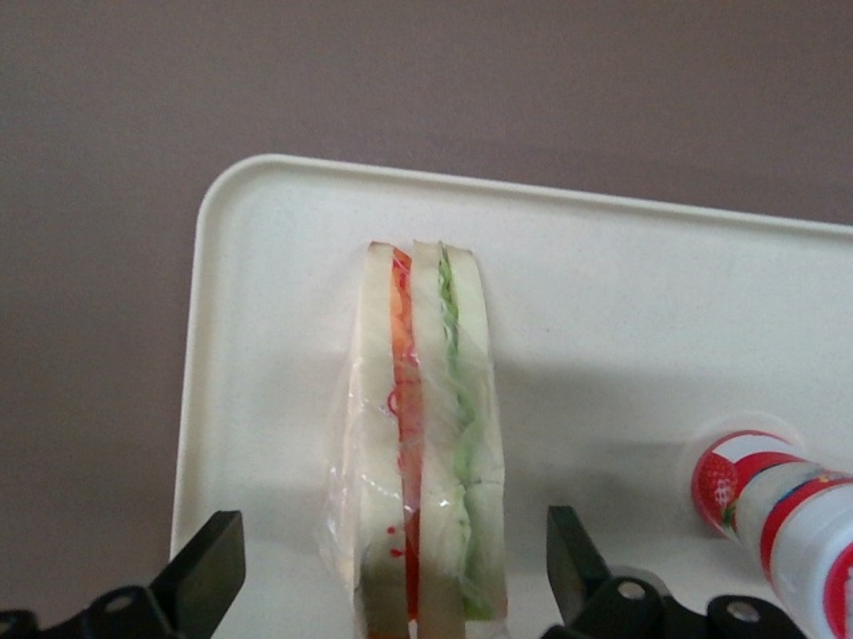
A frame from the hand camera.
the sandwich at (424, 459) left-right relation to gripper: right
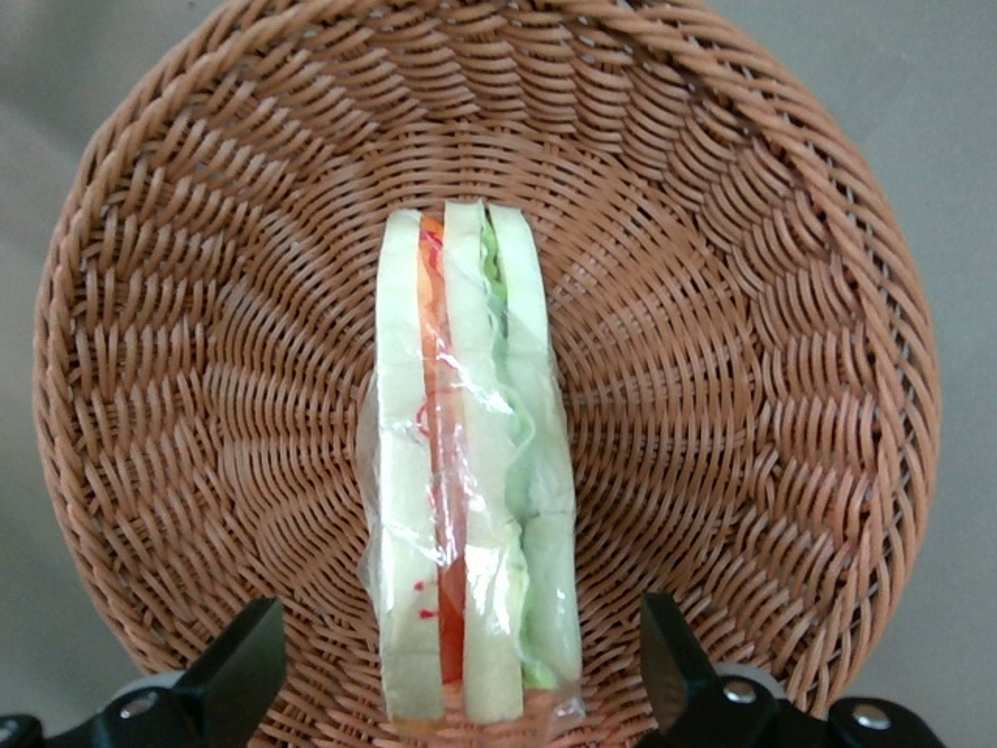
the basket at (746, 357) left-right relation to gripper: right
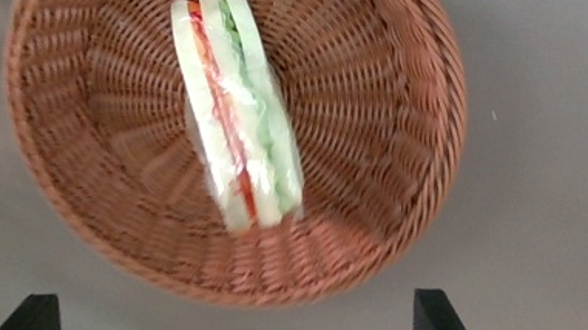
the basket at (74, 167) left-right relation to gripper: left
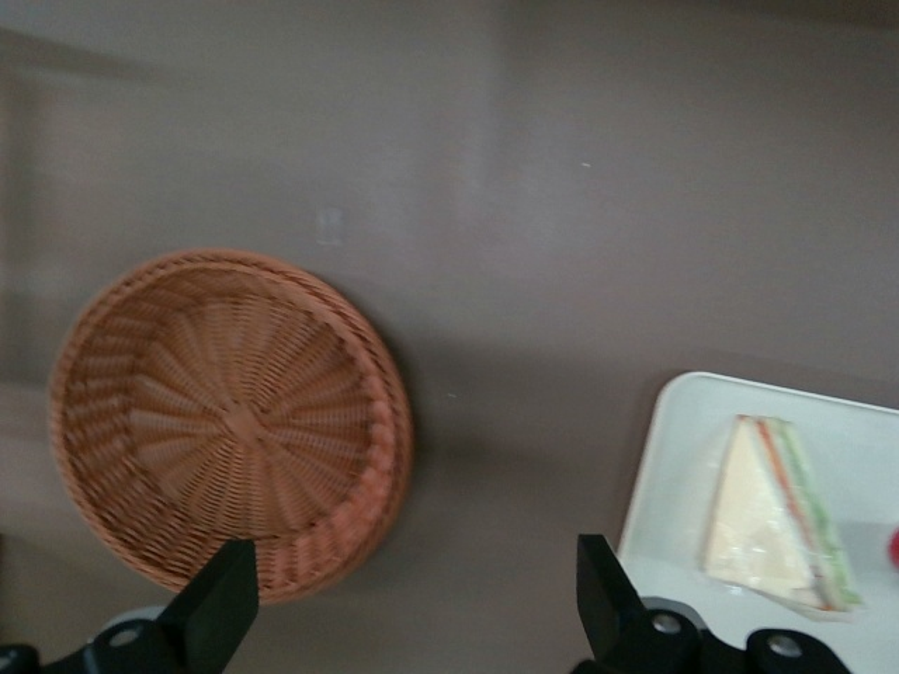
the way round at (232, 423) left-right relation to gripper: left
